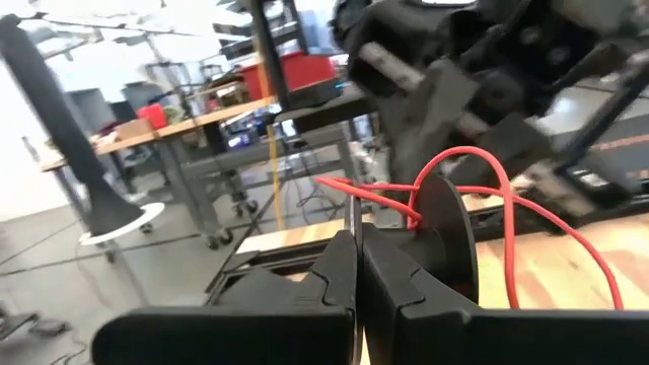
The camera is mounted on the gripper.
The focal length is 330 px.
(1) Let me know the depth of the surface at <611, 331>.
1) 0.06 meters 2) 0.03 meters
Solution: 2
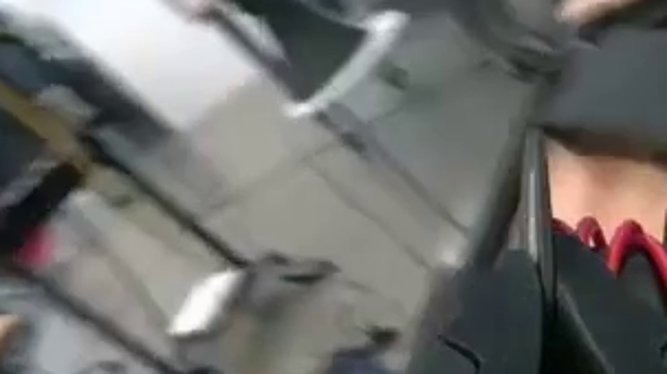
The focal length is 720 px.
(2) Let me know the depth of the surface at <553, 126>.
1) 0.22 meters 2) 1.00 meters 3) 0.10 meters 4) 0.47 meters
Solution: 4
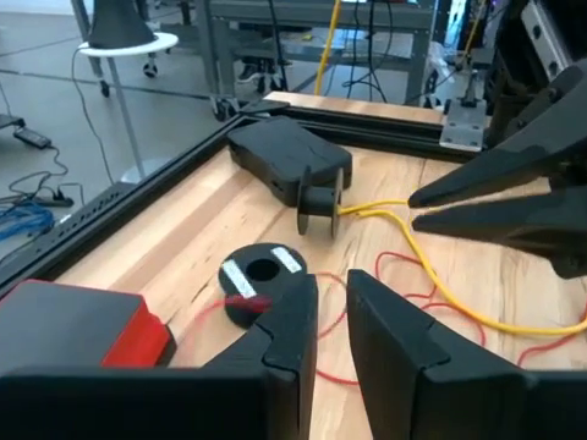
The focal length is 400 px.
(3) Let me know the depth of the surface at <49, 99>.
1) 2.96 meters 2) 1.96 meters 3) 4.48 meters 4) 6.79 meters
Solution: 1
